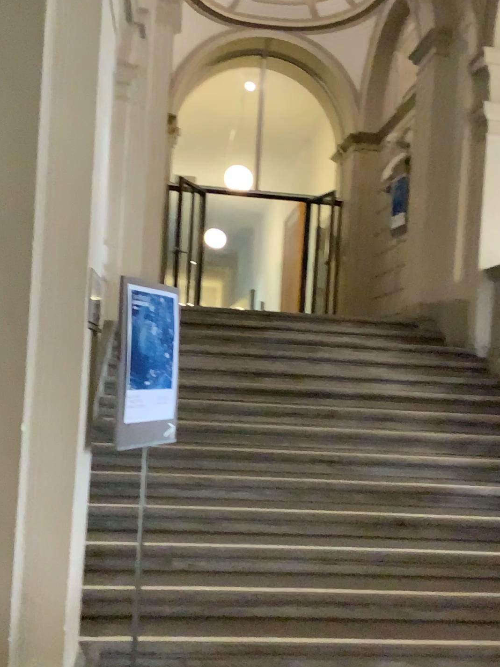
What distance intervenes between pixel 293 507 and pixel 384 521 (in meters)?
0.58

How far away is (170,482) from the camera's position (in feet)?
15.4

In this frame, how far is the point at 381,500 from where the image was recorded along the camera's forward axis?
190 inches

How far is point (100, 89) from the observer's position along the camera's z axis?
3.05 m

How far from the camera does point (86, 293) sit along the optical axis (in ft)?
9.95

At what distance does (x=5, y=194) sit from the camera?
2766mm

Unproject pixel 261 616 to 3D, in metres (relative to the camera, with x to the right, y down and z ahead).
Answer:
(0.06, 1.47, 3.80)

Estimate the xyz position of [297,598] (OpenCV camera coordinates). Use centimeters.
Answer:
(25, 141, 390)

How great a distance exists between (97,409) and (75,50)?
1456mm

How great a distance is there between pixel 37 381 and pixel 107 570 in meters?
1.48

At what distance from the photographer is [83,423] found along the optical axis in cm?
306

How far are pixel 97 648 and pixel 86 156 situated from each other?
2.25 meters

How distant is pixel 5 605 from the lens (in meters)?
2.70

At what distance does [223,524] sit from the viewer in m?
4.40

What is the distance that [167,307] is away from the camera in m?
3.45

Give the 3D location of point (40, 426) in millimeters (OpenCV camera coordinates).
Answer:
(-809, 361, 2881)
